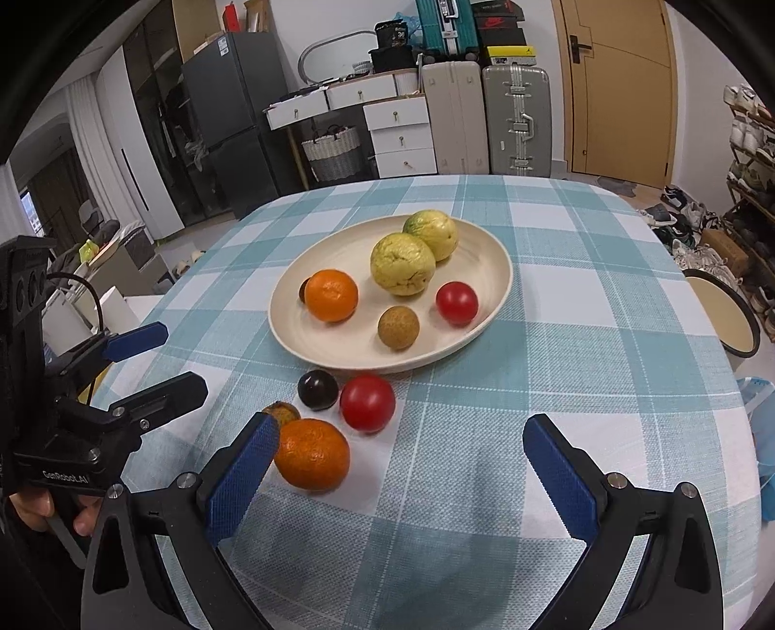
In the wrist camera's frame, what's the left/right, up/down and forward/back translation from the cream plate at pixel x=348, y=344 to the red tomato at pixel x=367, y=401? Give it in inches.
Answer:
Right 0.8 inches; down 1.1 inches; back 2.5 inches
Is the red tomato at pixel x=367, y=401 wider than a width of 2 inches? Yes or no?
Answer:
No
